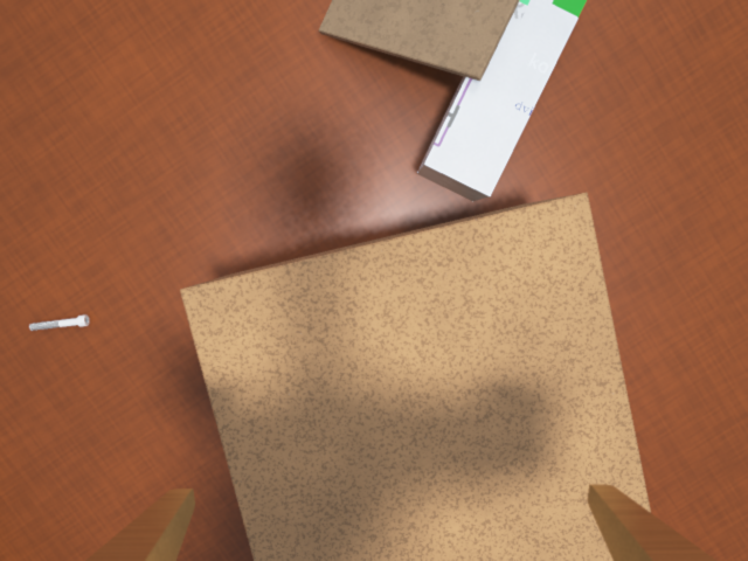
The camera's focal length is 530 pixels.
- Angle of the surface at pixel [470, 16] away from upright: 62 deg
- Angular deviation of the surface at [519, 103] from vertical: 90 deg
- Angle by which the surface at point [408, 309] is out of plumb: 90 deg
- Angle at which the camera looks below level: 85 deg
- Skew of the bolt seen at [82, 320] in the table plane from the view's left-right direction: 7 deg
